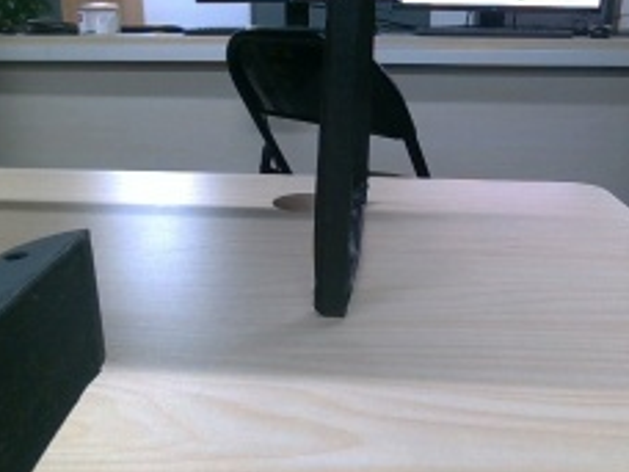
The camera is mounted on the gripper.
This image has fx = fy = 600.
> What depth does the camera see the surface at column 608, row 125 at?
The depth is 1498mm.
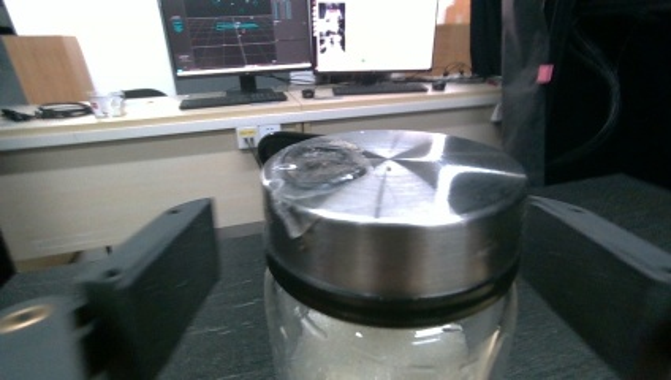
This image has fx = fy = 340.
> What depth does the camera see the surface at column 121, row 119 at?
The depth is 1260mm.
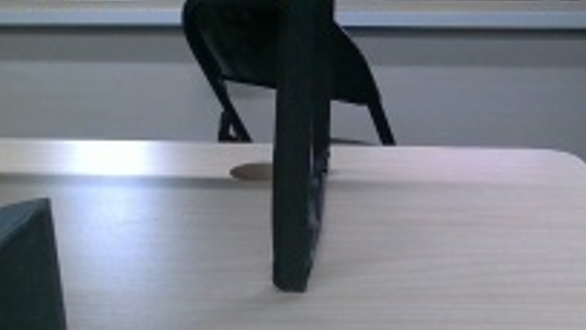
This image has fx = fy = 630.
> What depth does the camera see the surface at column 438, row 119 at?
The depth is 1608mm.
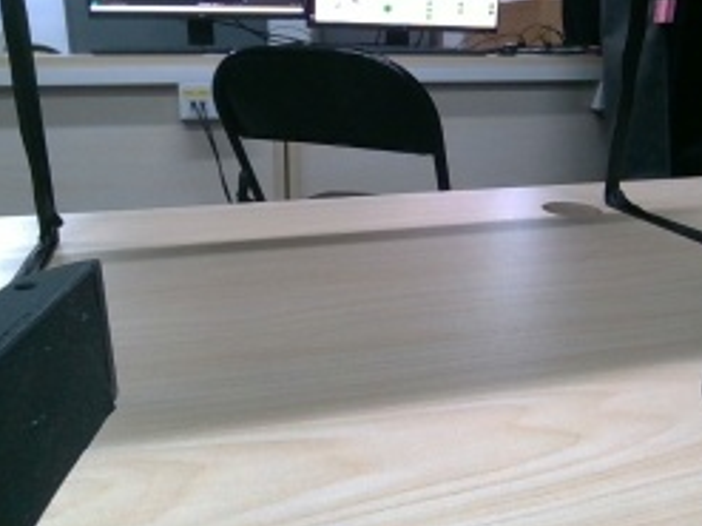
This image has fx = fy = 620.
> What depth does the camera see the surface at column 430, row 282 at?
The depth is 413mm.
